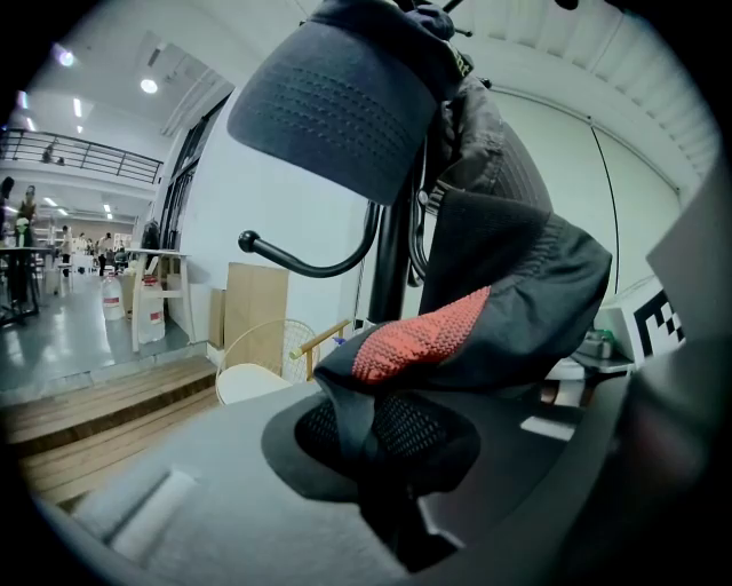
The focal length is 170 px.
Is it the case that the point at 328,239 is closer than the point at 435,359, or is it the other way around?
the point at 435,359

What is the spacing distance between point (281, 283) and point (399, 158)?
1.027 metres

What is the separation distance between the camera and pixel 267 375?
30.13 inches

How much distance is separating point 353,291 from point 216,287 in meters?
1.219

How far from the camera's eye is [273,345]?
3.220 ft

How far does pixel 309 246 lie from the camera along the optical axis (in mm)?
893

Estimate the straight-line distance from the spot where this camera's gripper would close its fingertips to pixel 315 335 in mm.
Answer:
848

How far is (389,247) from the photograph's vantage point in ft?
0.459

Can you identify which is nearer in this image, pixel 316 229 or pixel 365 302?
pixel 316 229

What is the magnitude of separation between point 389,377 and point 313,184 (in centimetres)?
106.9

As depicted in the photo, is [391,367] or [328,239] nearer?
[391,367]

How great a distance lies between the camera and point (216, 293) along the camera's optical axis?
116.5cm

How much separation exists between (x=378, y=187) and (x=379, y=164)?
0.011 metres

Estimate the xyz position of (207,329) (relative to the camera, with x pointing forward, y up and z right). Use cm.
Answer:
(118.6, -34.1, -138.6)

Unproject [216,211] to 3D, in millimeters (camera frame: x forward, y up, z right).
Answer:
(1213, 730, -1366)

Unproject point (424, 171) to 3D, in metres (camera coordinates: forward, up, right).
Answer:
(0.125, 0.101, 0.051)

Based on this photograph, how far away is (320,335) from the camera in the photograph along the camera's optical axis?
0.613 m

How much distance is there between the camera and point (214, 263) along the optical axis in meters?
1.212

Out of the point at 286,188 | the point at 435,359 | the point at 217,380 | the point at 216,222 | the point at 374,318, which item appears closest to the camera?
the point at 435,359

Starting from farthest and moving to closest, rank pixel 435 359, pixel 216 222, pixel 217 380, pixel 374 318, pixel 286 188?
pixel 216 222
pixel 286 188
pixel 217 380
pixel 374 318
pixel 435 359

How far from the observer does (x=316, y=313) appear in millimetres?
889

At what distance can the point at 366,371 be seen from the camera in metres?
0.082

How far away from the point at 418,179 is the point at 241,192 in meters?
1.572

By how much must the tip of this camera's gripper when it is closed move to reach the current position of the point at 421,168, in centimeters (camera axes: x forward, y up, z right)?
(1.4, 15.6, 3.9)

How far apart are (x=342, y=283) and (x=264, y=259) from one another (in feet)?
1.931

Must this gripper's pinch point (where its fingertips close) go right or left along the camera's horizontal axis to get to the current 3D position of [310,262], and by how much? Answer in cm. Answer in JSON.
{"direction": "left", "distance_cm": 30.1}

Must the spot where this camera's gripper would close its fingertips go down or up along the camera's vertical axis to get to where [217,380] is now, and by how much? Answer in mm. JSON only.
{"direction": "down", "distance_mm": 377}
